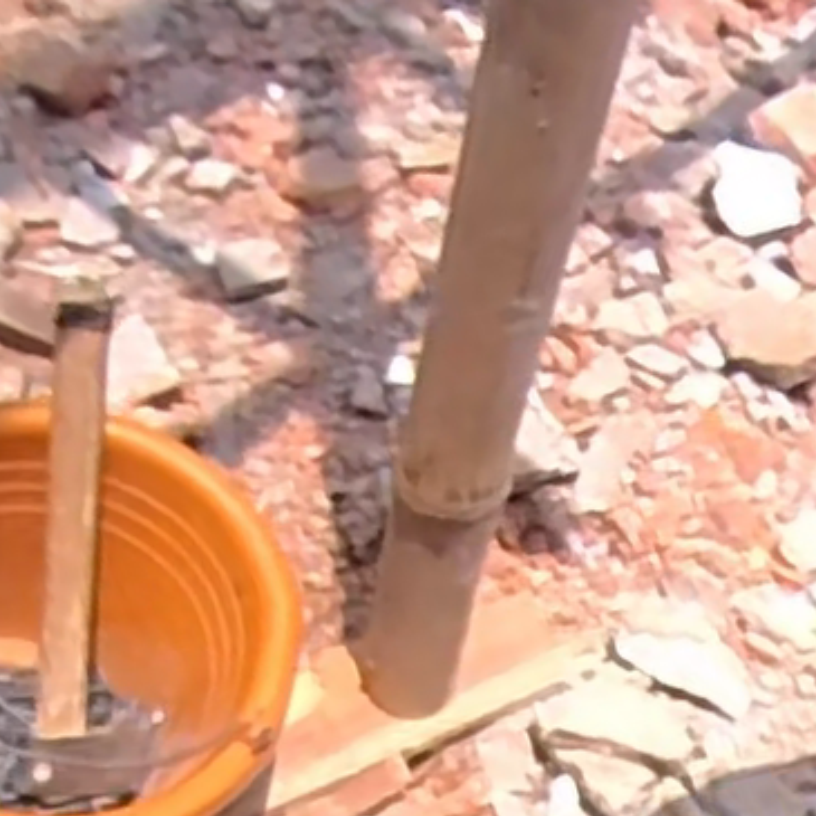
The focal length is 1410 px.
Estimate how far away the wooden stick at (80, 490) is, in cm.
76.8
